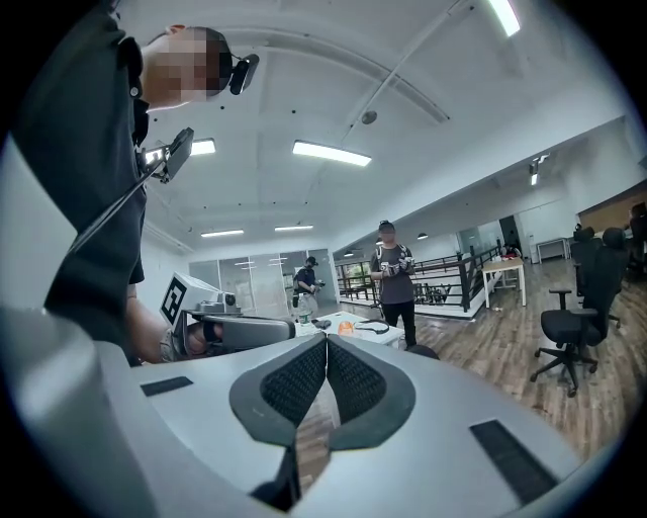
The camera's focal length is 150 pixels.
**Looking at this photo, what's the depth of the point at (x=421, y=336) (feet)? Digits only.**
6.5

**Check whether the point at (x=448, y=188) lies at a greater depth than the point at (x=198, y=247).**
no

**Kindly provide the distance between the point at (x=421, y=336) and the point at (x=198, y=247). In feet, please. Digits only.**
21.2

**How far is the point at (x=411, y=318) from me, looking through this camera (feet)? Digits only.**
5.1

**How much distance separates the camera from the point at (x=313, y=323) (feet)? Digits only.**
4.3

**Camera distance of the point at (x=364, y=182) (feet)? Digits only.**
13.0

**What's the 3D distance the point at (x=364, y=182) to the point at (x=411, y=318) (feet)? Digits only.**
12.1

**Camera distance of the point at (x=271, y=285) (feet)? Digits only.**
16.5

